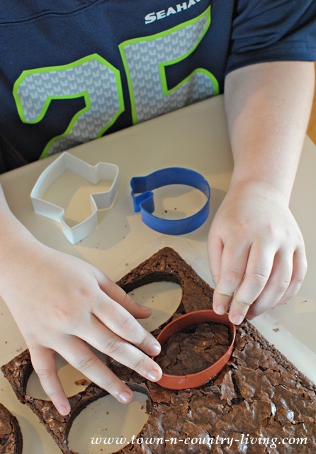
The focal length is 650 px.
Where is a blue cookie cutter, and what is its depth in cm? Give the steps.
Position in the image: (164, 180)
Endpoints: (132, 190), (209, 209)
Size in pixels = √((209 - 132)² + (209 - 190)²) = 79 px
Actual size ≈ 7.6 cm
Distance from the camera = focal length × actual size / size in pixels = 650 × 7.6 / 79 = 62.5 cm
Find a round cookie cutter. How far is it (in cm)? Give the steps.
Position in the image: (206, 372)
Endpoints: (181, 389), (209, 309)
Size in pixels = √((209 - 181)² + (389 - 309)²) = 85 px
Actual size ≈ 6.7 cm
Distance from the camera = focal length × actual size / size in pixels = 650 × 6.7 / 85 = 51.2 cm
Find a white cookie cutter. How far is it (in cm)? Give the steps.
Position in the image: (95, 197)
Endpoints: (42, 215), (114, 164)
Size in pixels = √((114 - 42)² + (215 - 164)²) = 88 px
Actual size ≈ 8.6 cm
Distance from the camera = focal length × actual size / size in pixels = 650 × 8.6 / 88 = 63.5 cm
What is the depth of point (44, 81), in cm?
62.8
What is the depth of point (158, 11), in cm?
62.0
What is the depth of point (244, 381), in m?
0.506
